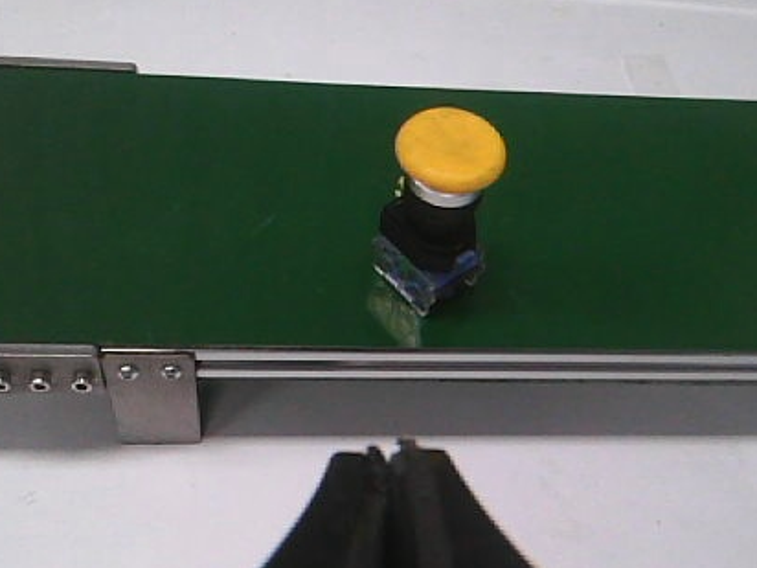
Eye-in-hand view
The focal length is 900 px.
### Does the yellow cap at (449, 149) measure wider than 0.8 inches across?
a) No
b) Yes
b)

